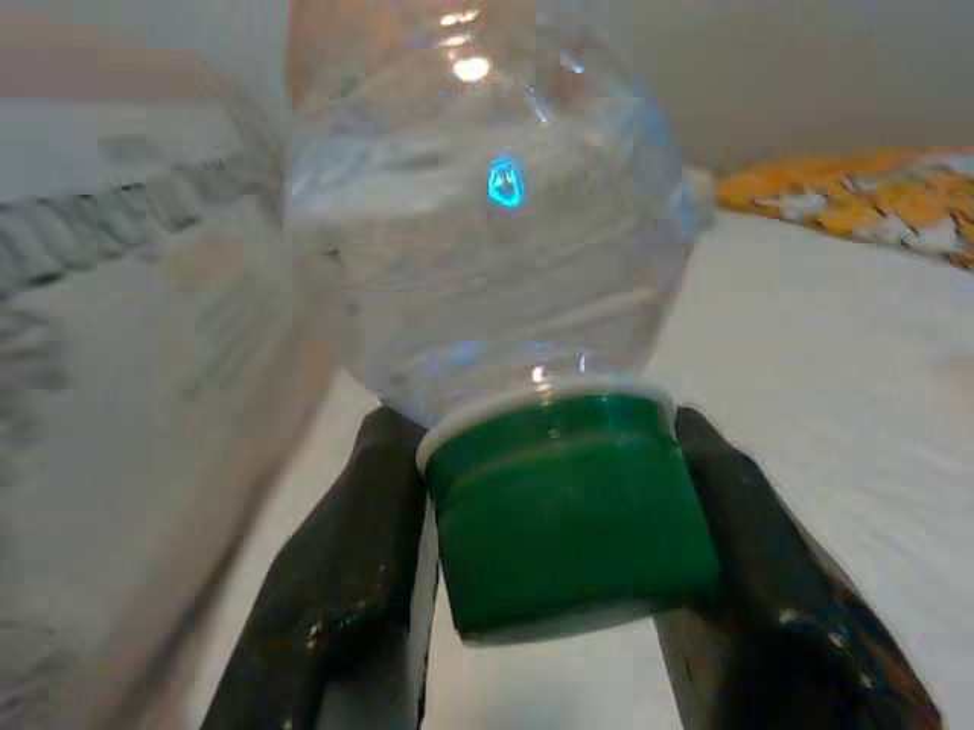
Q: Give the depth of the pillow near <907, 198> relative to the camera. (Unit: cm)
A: The depth is 83.9 cm.
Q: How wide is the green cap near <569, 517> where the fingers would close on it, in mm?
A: Just about 28 mm.
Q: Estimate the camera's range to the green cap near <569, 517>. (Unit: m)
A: It's 0.061 m away.
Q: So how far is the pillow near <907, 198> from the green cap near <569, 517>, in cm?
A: ~99.1 cm
